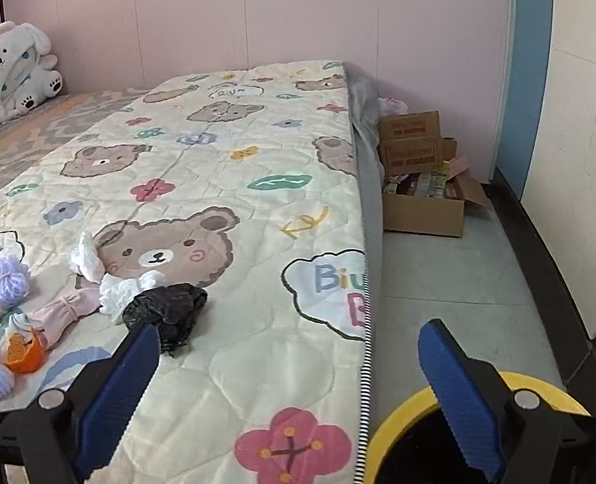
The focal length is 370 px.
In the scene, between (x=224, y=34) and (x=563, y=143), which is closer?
(x=563, y=143)

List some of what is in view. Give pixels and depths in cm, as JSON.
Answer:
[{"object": "yellow-rimmed bin", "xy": [384, 433], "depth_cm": 28.0}]

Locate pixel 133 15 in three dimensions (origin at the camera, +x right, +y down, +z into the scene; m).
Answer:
(-0.849, -1.159, 1.480)

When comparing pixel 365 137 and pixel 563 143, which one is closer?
pixel 365 137

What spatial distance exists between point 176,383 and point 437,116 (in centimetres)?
138.3

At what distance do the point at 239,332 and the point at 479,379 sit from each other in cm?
28.9

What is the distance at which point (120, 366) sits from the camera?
0.09m

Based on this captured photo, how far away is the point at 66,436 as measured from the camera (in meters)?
0.06

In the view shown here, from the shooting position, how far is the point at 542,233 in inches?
42.46

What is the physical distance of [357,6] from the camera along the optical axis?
1.32 m

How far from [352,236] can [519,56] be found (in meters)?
1.35

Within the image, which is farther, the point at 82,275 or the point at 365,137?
the point at 365,137

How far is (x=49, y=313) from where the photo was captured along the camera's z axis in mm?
330

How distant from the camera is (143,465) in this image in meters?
0.22

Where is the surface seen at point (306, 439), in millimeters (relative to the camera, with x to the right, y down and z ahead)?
(7, 157, 259)

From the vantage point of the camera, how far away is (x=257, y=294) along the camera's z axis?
1.287 ft

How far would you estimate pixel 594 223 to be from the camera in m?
0.75

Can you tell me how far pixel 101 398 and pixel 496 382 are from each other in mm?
99
